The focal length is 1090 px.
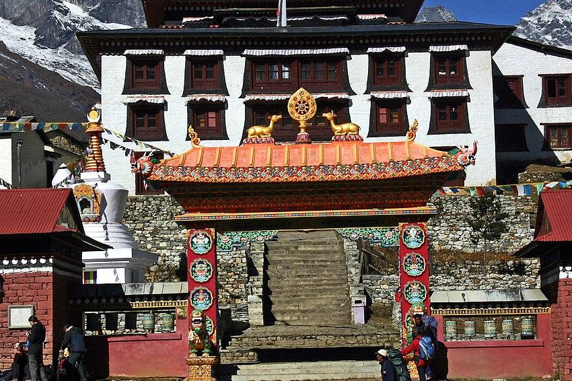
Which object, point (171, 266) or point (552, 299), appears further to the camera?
point (171, 266)

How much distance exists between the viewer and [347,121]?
56.5 metres

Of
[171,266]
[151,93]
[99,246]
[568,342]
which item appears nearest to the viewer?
[568,342]

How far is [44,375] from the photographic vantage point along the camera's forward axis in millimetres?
22652

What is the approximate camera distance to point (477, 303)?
24492mm

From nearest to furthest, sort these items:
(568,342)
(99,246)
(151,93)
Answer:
1. (568,342)
2. (99,246)
3. (151,93)

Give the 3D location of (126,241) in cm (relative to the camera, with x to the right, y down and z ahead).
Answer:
(-473, 151, 3265)

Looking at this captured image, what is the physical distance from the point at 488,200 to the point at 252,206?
937 inches

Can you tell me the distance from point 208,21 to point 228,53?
34.7 ft

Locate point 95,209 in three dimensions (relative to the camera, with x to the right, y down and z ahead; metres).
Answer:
(-5.66, 0.57, 32.70)

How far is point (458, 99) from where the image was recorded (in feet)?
186

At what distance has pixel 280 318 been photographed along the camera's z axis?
34.8 meters

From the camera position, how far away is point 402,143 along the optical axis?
2487 cm

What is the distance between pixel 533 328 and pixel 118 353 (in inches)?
371

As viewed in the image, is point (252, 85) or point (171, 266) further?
point (252, 85)

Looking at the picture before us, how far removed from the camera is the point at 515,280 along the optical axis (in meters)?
41.2

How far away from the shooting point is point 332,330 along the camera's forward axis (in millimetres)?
31871

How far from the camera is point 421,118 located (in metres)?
56.7

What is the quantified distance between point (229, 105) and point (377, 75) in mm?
7868

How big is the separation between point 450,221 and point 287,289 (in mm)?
12245

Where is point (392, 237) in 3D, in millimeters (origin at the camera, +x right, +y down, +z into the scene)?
(2417, 1060, 24726)

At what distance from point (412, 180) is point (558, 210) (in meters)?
3.38
